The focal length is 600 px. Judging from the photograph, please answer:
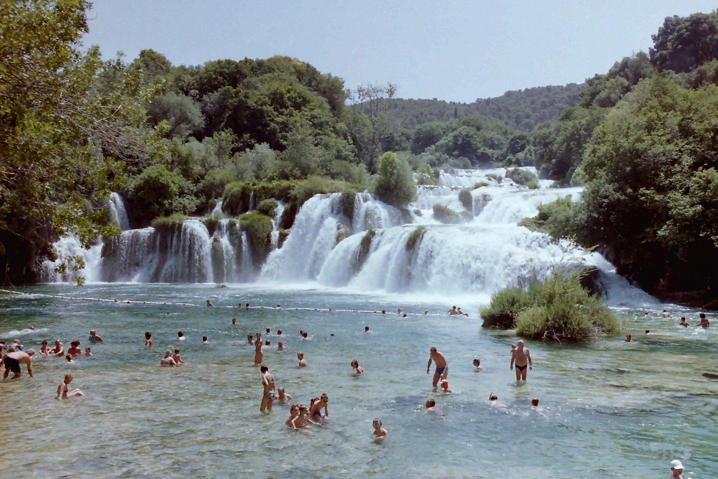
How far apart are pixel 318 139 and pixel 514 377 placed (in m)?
49.2

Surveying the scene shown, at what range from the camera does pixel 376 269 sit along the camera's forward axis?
1305 inches

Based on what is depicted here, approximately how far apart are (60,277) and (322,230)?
17.5 m

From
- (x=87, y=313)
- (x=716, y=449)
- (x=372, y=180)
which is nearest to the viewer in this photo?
(x=716, y=449)

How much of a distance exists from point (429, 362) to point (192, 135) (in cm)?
5420

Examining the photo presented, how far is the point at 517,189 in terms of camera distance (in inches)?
1965

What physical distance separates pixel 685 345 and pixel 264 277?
2705cm

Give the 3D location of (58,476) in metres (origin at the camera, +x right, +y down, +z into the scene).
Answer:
(-4.12, 3.25, 8.24)

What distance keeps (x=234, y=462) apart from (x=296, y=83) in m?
66.4

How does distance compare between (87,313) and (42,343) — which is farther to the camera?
(87,313)

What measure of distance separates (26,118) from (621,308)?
23.4m

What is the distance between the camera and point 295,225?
40250 millimetres

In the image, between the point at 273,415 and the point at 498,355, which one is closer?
the point at 273,415

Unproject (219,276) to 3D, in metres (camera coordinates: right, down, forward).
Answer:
(-9.23, 2.48, 39.75)

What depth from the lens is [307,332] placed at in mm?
20234

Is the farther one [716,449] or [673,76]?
[673,76]

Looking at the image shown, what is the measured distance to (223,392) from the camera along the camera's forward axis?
41.7 feet

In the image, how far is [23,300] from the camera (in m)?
28.9

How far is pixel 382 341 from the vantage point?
18.6 metres

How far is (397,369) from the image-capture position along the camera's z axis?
1482 centimetres

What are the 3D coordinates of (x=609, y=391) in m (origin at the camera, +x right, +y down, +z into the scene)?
(5.18, 3.15, 12.44)

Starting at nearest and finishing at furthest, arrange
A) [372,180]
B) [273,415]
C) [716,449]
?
[716,449]
[273,415]
[372,180]

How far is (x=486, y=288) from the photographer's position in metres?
28.6
